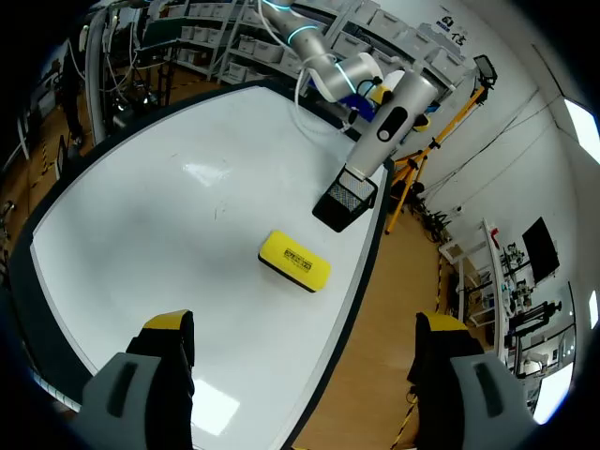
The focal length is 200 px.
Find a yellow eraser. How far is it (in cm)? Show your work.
Location: (282, 253)
Edges: (265, 243), (325, 281)
Size in the image = sqrt((325 - 265)^2 + (281 - 243)^2) = 71 px
Real size ≈ 11.0 cm
Distance = focal length * real size / size in the image = 200 * 11.0 / 71 = 31.0 cm
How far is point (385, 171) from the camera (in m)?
0.637
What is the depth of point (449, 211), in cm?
222.9
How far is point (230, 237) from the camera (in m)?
0.291
